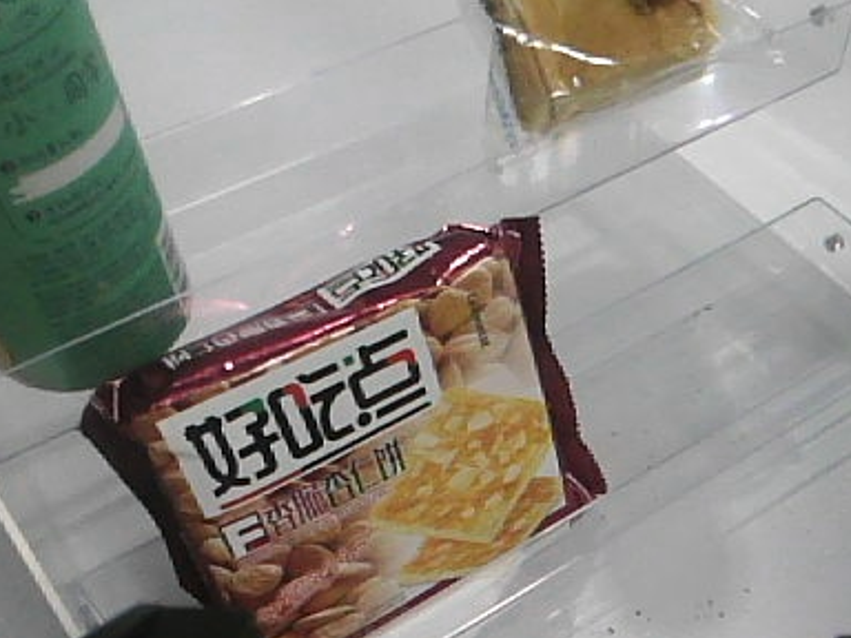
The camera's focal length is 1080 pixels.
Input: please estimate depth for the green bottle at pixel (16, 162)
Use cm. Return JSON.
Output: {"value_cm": 27.0}
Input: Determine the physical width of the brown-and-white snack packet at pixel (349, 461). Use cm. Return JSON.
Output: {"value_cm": 13.4}
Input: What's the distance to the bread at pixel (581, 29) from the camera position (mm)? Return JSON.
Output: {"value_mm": 365}
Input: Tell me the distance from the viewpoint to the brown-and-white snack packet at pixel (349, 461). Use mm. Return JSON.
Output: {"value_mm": 331}
